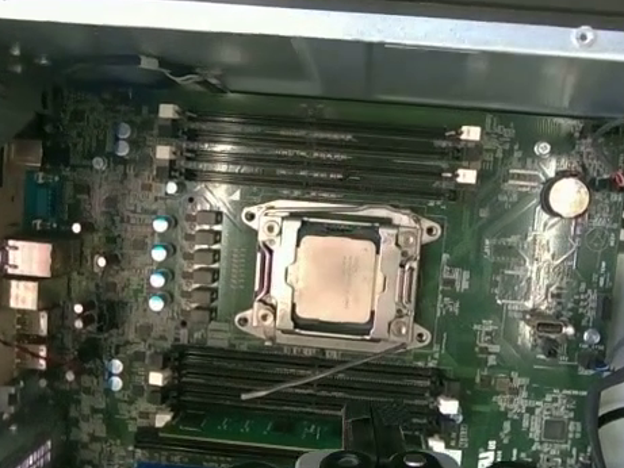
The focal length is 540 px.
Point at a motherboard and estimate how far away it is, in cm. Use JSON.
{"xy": [234, 245], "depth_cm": 28.5}
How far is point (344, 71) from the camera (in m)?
0.214
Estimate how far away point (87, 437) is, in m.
0.296
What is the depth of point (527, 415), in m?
0.284
